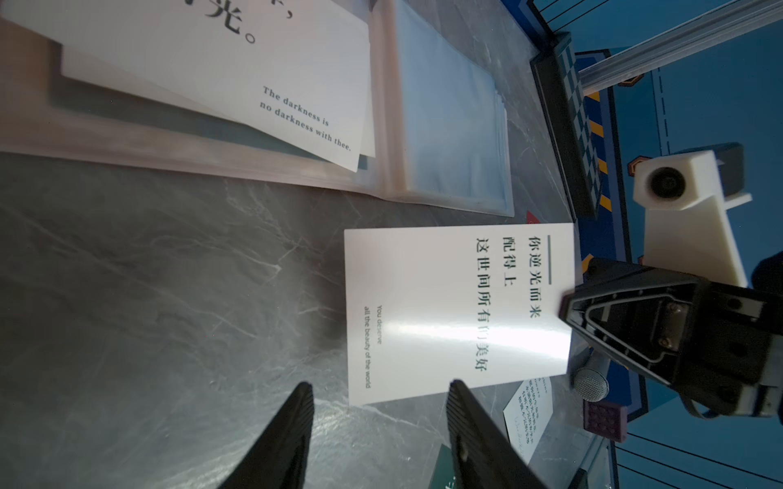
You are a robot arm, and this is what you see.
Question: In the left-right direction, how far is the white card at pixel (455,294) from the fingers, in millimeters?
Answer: 41mm to the right

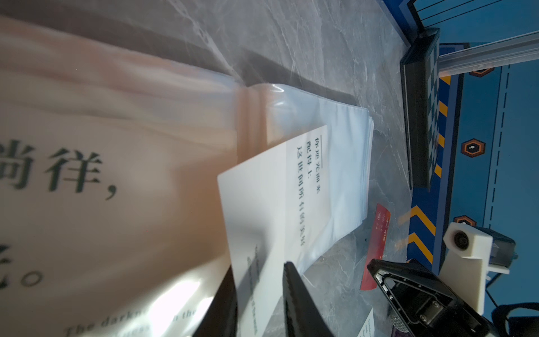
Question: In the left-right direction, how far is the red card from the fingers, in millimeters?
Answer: 220mm to the right

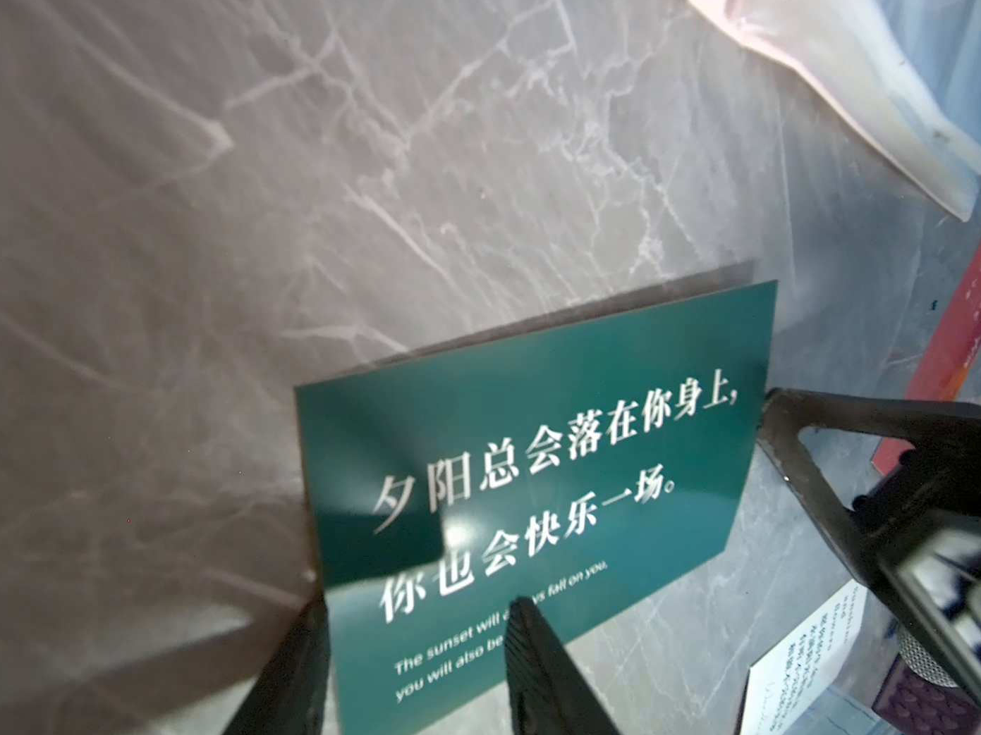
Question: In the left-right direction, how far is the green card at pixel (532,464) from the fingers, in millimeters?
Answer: 27mm to the right

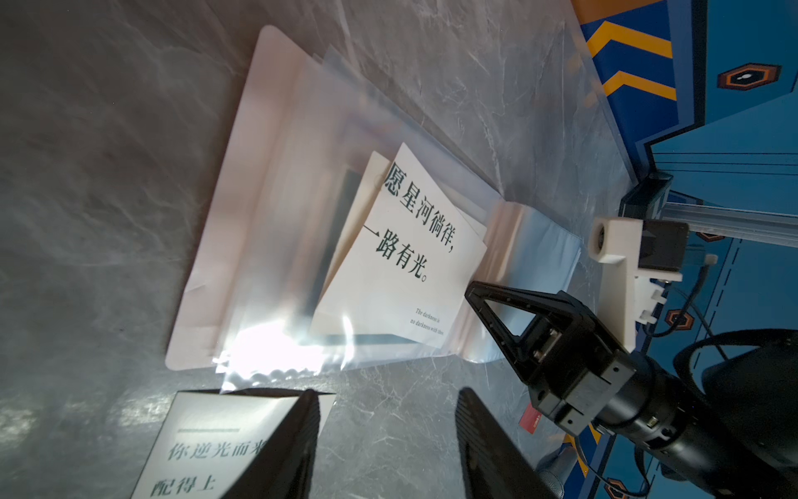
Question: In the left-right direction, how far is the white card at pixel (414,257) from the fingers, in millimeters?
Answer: 15mm to the right

